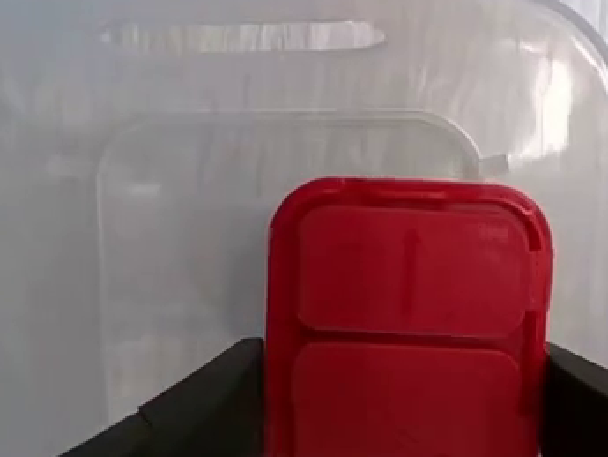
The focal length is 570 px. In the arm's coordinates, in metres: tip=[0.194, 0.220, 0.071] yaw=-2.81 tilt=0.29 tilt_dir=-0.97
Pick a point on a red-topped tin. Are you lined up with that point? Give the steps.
Red-topped tin: at (404, 385)
Spot straight below the gripper: (395, 362)
Offset right in the image ≈ 0.001 m
Offset up in the image ≈ 0.001 m
Image right, in the arm's axes = (cos(yaw), sin(yaw)) = (cos(-2.81), sin(-2.81)) = (-0.946, -0.326)
Image up, in the arm's axes = (-sin(yaw), cos(yaw)) = (0.326, -0.946)
Move = offset right × image right + offset up × image up = 0.001 × (-0.946, -0.326) + 0.001 × (0.326, -0.946) = (-0.001, -0.001) m
Goal = tip + move = (0.194, 0.220) + (-0.001, -0.001) = (0.193, 0.219) m
Distance to move = √((-0.001)² + (-0.001)²) = 0.001 m
Lined up (within 0.02 m)? 0.001 < 0.02, so yes
